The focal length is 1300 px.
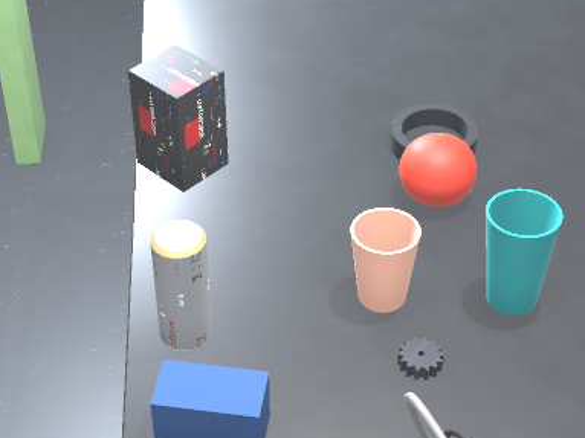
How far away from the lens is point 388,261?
4.177 feet

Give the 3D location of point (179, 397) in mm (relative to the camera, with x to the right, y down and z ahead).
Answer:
(-101, 160, 1167)

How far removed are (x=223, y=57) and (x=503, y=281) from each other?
0.551 m

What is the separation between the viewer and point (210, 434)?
1.176m

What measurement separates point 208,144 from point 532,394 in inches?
18.07

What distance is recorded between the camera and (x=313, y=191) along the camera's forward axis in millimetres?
1476

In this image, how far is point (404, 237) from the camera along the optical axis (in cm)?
132.2

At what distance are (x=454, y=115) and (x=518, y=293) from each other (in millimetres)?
311

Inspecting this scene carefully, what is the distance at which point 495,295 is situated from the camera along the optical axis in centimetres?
132.0

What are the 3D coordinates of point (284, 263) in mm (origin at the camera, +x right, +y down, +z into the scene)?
(-8, 47, 1387)

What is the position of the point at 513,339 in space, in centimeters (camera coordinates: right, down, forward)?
(21.7, 11.8, 130.4)

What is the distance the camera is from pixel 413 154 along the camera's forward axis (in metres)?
1.418

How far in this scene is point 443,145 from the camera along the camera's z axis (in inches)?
55.63

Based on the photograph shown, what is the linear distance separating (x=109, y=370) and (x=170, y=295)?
1.131 meters

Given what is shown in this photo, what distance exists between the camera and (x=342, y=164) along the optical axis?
1.512m

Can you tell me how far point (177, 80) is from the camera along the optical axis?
141.4cm
